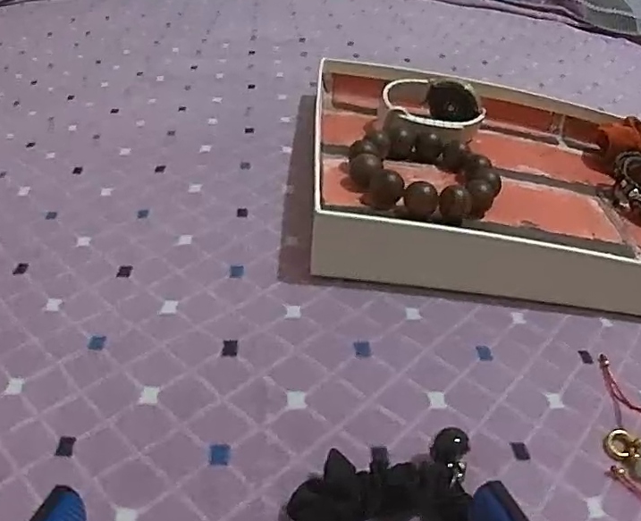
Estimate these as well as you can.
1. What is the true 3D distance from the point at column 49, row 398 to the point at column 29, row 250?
They're about 0.104 meters apart.
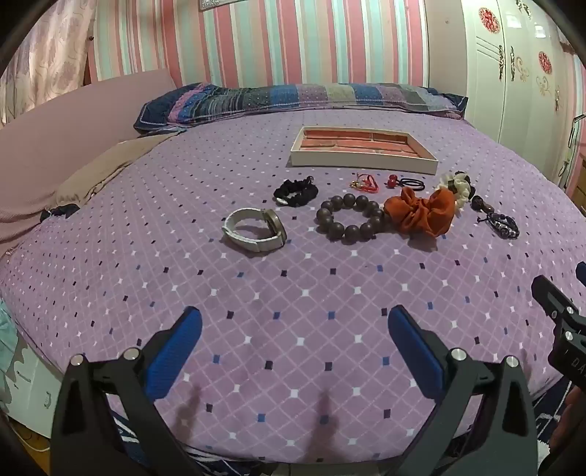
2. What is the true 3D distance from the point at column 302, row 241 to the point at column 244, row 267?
They're about 0.079 meters apart.
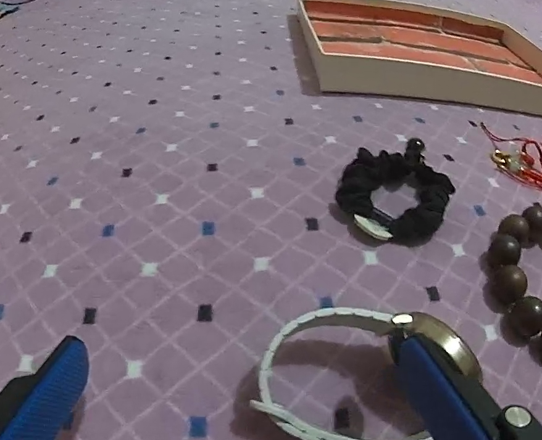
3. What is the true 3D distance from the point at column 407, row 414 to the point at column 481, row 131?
They're about 0.243 meters apart.
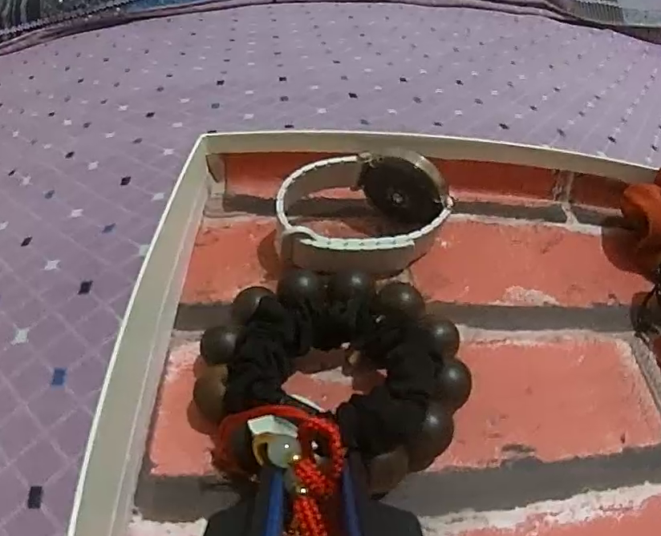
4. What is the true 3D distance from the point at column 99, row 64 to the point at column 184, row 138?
They're about 0.311 meters apart.
